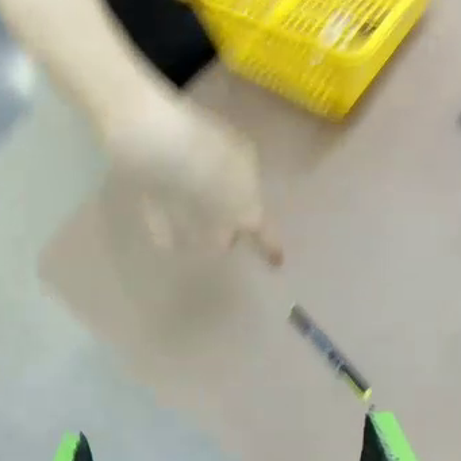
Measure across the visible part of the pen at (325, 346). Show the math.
Physical size ≈ 13.2 cm
Edges: (291, 310), (370, 394)
Size in pixels = √((370 − 291)² + (394 − 310)²) = 115 px
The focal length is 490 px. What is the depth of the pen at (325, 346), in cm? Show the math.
Distance = focal length × physical size / size in pixels = 490 × 13.2 / 115 = 56.2 cm
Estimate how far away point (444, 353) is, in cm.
51.0
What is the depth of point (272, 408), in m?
0.534
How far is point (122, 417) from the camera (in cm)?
144.1
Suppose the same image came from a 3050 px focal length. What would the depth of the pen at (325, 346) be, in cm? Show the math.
Distance = focal length × physical size / size in pixels = 3050 × 13.2 / 115 = 350.1 cm
